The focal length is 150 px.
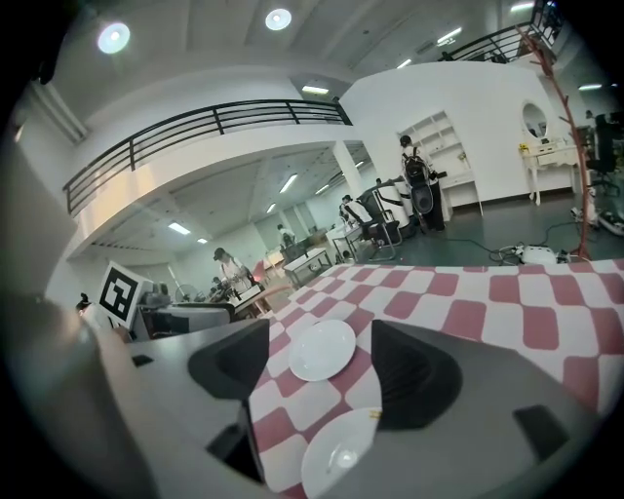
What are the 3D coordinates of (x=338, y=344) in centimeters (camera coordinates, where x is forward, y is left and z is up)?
(27.6, -4.3, -20.1)

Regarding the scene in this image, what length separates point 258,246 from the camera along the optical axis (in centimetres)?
494.3

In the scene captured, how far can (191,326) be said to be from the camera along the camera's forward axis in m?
0.134

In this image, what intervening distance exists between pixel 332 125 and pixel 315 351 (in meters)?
3.891

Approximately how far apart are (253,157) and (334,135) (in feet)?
6.086

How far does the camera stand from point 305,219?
17.552 feet

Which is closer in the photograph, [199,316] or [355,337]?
[199,316]

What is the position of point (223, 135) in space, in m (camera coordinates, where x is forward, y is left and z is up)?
(1.687, 1.437, 1.725)

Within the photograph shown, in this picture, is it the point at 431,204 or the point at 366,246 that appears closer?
the point at 431,204

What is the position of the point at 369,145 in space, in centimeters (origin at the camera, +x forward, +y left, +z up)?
(312.5, -126.8, 257.9)

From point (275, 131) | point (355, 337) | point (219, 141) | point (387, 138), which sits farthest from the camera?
point (387, 138)

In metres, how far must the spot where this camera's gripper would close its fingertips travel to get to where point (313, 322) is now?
0.320

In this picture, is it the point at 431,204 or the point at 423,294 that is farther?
the point at 431,204

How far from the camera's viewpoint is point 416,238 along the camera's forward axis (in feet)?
7.346

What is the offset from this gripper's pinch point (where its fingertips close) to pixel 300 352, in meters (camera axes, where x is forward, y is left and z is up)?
(0.186, 0.032, -0.181)

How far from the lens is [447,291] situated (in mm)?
253

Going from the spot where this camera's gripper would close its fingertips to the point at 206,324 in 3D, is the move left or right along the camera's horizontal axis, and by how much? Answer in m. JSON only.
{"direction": "left", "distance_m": 0.134}

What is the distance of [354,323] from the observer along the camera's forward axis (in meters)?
0.318

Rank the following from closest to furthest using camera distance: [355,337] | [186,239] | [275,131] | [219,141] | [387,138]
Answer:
1. [355,337]
2. [219,141]
3. [275,131]
4. [387,138]
5. [186,239]

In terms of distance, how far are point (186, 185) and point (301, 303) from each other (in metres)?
3.047

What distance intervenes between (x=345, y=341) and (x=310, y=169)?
5.022 meters

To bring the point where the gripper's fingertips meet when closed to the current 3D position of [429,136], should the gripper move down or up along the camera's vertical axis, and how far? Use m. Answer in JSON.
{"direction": "up", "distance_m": 2.197}

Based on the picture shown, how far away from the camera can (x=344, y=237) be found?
2.756 metres

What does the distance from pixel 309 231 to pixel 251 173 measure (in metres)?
2.959

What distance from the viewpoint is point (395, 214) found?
2273mm

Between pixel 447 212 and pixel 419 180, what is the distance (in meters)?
0.926

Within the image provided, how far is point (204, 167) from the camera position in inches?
63.47
